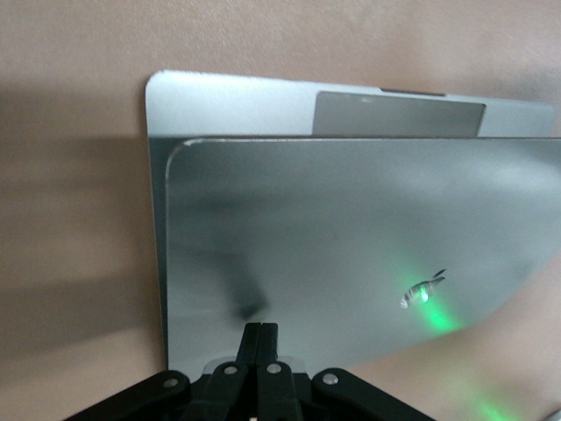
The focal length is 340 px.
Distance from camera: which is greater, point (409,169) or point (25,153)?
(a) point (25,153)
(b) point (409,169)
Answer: (b) point (409,169)
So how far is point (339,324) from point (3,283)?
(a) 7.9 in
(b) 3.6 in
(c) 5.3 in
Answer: (a) 7.9 in
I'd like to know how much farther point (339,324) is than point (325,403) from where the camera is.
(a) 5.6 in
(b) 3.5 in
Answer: (a) 5.6 in
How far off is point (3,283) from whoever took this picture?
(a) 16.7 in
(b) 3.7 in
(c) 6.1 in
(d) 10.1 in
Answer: (c) 6.1 in
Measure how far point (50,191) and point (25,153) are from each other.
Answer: 0.7 in
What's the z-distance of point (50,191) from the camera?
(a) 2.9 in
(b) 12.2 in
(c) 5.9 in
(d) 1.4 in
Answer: (c) 5.9 in
